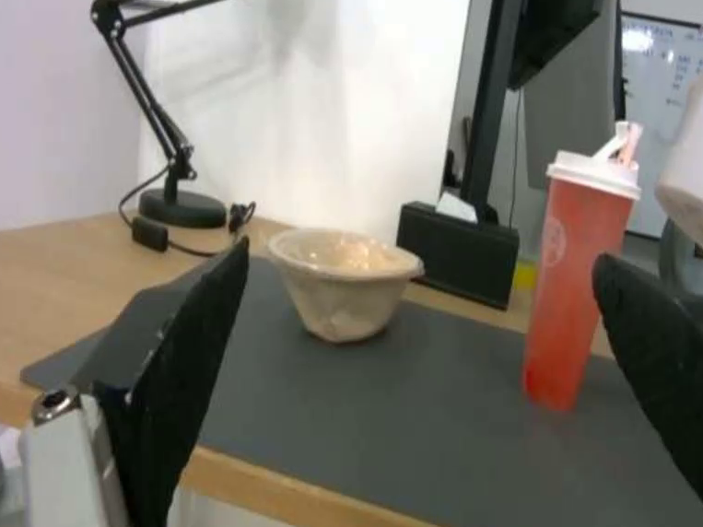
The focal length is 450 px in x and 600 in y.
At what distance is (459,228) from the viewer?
28.67 inches

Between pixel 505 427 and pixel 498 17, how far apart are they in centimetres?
62.8

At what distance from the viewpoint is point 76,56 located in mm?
886

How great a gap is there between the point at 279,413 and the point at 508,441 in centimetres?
19.2

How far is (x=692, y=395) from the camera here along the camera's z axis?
0.086 metres

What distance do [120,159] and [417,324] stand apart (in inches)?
30.34

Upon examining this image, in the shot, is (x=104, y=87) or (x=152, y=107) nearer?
(x=152, y=107)

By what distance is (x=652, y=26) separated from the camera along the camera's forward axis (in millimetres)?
2555

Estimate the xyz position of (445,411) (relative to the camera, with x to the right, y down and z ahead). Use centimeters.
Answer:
(8.5, 10.0, 39.7)

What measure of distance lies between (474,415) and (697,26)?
311.8cm

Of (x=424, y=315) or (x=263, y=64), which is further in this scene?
(x=263, y=64)

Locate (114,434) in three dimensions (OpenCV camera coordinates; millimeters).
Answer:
(-41, 22, 79)

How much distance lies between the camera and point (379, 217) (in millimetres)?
945

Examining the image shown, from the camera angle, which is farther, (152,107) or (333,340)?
(152,107)

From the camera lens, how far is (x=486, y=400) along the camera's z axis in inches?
16.84

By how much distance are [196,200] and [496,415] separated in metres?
0.646

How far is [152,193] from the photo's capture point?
821 millimetres

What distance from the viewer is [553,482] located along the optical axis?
33.1cm

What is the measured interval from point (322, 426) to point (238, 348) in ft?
0.410

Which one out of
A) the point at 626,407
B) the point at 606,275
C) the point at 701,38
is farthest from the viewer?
the point at 701,38

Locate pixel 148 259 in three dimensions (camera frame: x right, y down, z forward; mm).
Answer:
(-267, -4, 608)

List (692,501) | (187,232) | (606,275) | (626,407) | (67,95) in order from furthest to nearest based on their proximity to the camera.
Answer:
(67,95)
(187,232)
(626,407)
(692,501)
(606,275)

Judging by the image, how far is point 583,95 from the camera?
178.8cm
